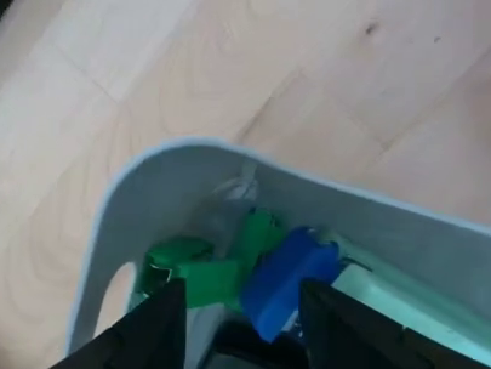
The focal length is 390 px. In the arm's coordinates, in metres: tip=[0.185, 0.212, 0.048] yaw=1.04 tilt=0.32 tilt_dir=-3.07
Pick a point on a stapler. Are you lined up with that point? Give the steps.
Stapler: at (286, 279)
Where the gripper would land: (246, 275)
Offset right in the image: about 0.013 m
Offset up in the image: about 0.001 m
Image right, in the arm's axes = (cos(yaw), sin(yaw)) = (cos(1.04), sin(1.04)) = (0.506, 0.862)
Image up, in the arm's axes = (-sin(yaw), cos(yaw)) = (-0.862, 0.506)
Move = offset right * image right + offset up * image up = 0.013 * (0.506, 0.862) + 0.001 * (-0.862, 0.506) = (0.006, 0.012) m
Target = tip + move = (0.185, 0.212) + (0.006, 0.012) = (0.191, 0.224) m
Length of the move = sqrt(0.006^2 + 0.012^2) = 0.013 m
Lined up (within 0.02 m)? 0.013 < 0.02, so yes
